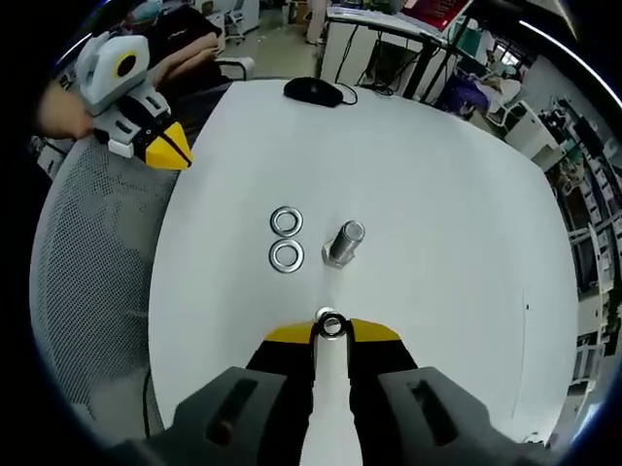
What width must the gripper clear to close on the small metal washer at (284, 243)? [metres] Round it. -> About 0.04 meters.
Report the depth value at the small metal washer at (284, 243). [metres] Round it. -> Looks like 0.21 meters.
